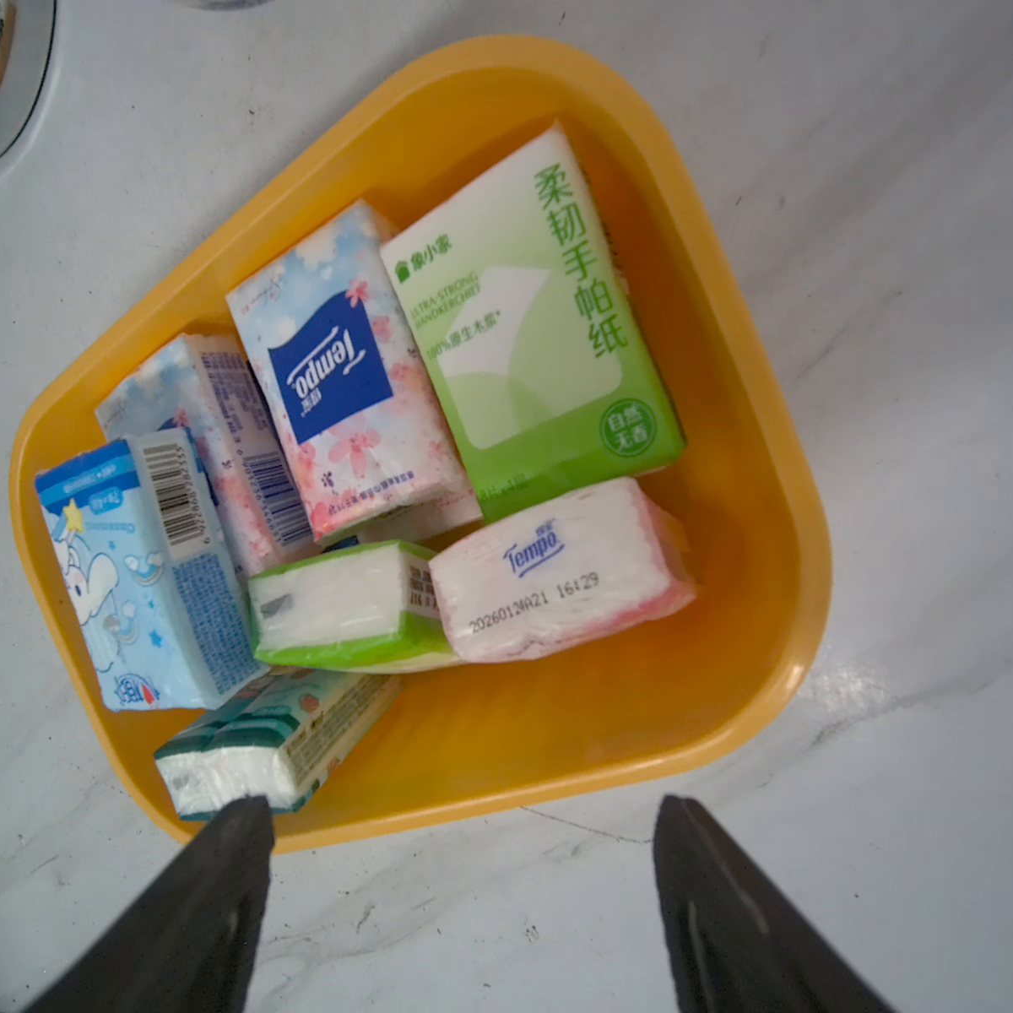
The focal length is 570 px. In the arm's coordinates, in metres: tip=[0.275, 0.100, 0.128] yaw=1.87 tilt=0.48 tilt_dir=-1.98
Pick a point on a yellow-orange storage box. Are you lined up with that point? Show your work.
Yellow-orange storage box: pixel (549, 745)
Where the gripper would land: (586, 608)
Error right in the image ~ 0.000 m
Error up in the image ~ -0.022 m
Image right, in the arm's axes = (cos(yaw), sin(yaw)) = (cos(1.87), sin(1.87)) = (-0.295, 0.956)
Image up, in the arm's axes = (-sin(yaw), cos(yaw)) = (-0.956, -0.295)
Move = error right * image right + error up * image up = 0.000 * (-0.295, 0.956) + (-0.022) * (-0.956, -0.295) = (0.021, 0.006) m
Goal = tip + move = (0.275, 0.100) + (0.021, 0.006) = (0.296, 0.106) m
Distance to move = sqrt(0.021**2 + 0.006**2) = 0.022 m
Lined up (within 0.02 m)? 0.022 >= 0.02, so no
